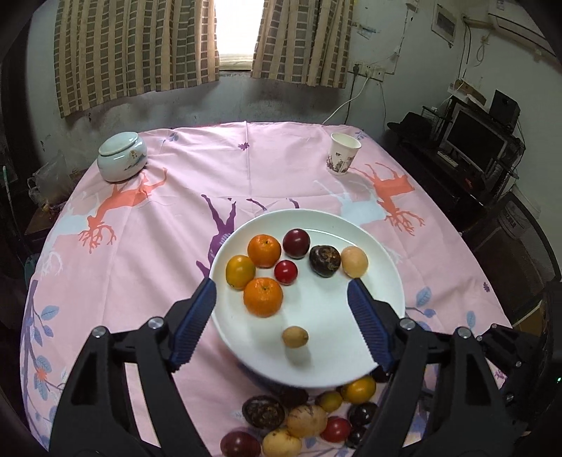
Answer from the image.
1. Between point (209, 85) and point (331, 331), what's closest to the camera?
point (331, 331)
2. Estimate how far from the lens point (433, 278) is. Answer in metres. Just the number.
0.295
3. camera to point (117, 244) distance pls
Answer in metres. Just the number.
0.283
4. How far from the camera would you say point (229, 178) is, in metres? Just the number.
0.432
